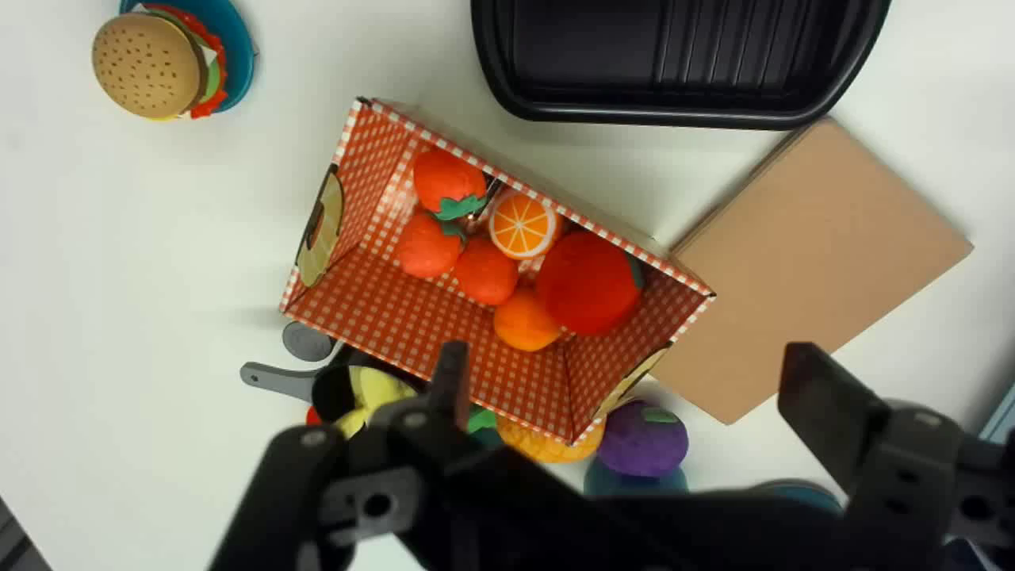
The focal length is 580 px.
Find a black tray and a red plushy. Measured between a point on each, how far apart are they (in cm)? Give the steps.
Black tray: at (587, 47), depth ≈ 41.0 cm
Red plushy: at (589, 283), depth ≈ 42.4 cm
Gap across the image ≈ 16.6 cm
Depth gap = 42.4 − 41.0 = 1.4 cm
Distance = √(gap across the image² + depth gap²) = √(16.6² + 1.4²) = 16.7 cm
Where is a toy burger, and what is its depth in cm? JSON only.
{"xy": [151, 67], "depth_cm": 38.0}
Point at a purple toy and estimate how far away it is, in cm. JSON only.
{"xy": [642, 439], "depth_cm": 53.3}
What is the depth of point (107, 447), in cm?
69.0
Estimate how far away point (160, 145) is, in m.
0.48
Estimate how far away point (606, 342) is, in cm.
47.8
